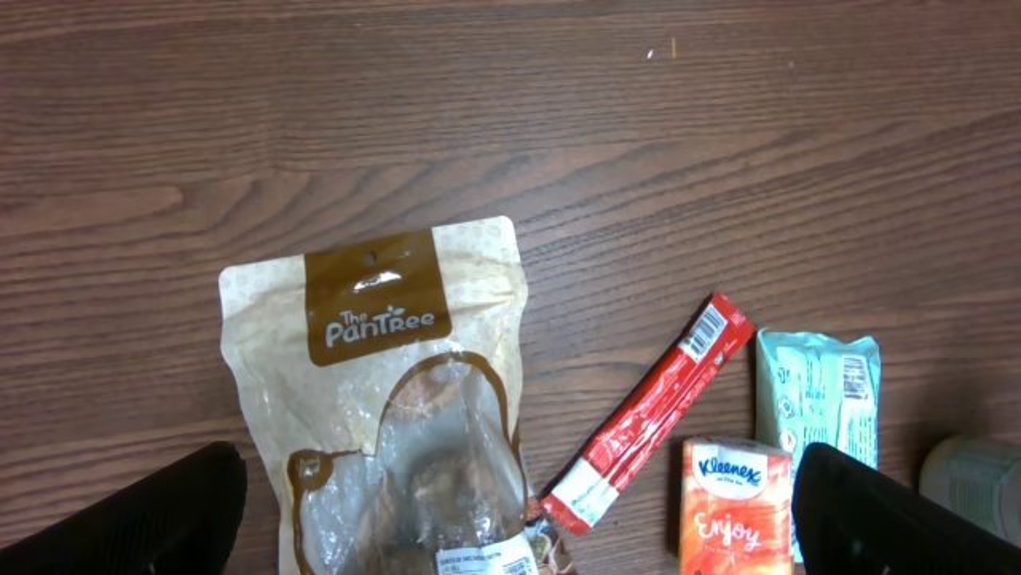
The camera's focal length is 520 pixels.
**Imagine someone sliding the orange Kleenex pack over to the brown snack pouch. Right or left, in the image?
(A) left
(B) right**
(A) left

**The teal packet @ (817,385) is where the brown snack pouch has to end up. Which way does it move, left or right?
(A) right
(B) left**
(A) right

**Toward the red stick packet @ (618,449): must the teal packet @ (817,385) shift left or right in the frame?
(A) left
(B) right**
(A) left

